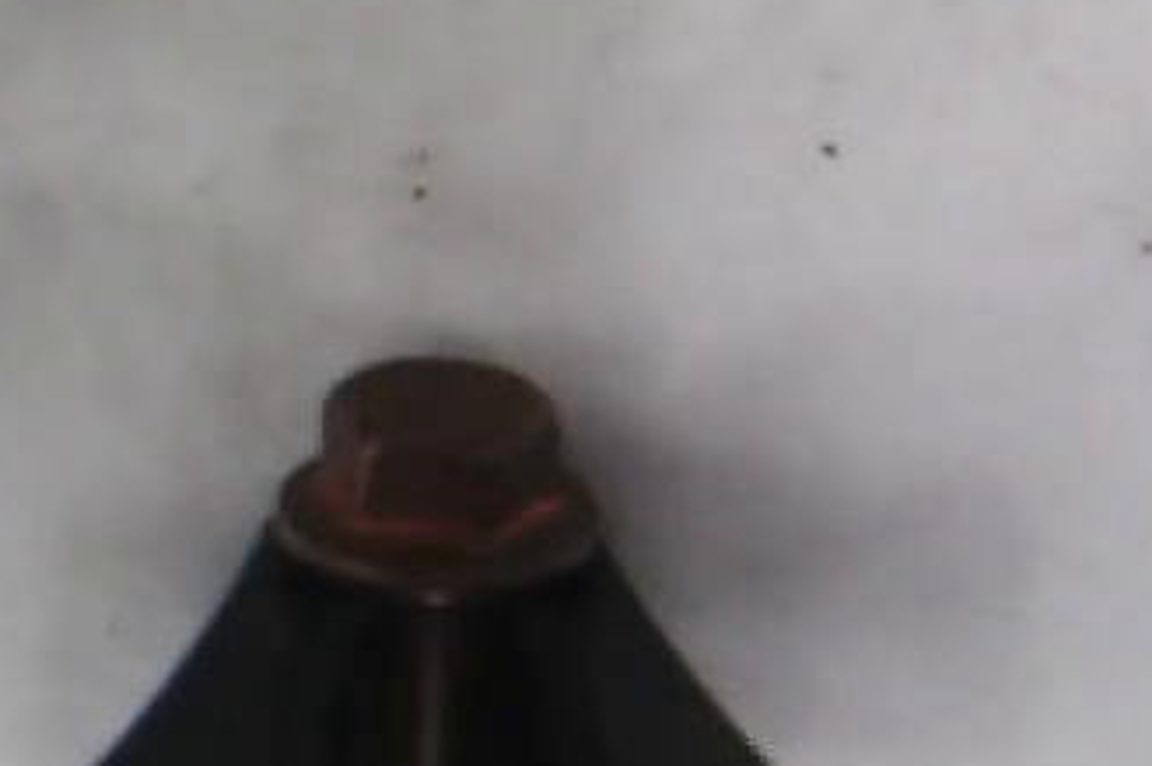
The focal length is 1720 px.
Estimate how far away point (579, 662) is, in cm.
9.4
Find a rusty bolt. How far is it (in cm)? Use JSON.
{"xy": [446, 494], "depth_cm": 10.5}
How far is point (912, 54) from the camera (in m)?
0.11
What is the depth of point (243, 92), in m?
0.11
